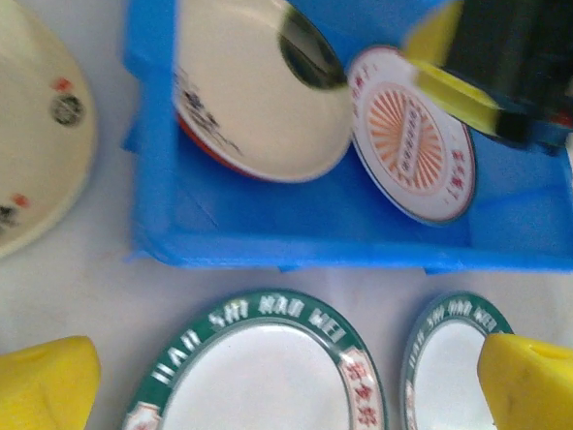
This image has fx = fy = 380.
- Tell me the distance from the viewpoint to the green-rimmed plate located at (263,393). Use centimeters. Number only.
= 23.4
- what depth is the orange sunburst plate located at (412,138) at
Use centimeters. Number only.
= 36.5
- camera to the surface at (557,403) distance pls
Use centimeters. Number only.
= 6.9
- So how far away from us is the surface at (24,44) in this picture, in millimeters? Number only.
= 207
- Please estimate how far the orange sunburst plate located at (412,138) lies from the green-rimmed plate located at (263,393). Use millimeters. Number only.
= 263
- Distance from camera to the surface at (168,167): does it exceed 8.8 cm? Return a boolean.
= True
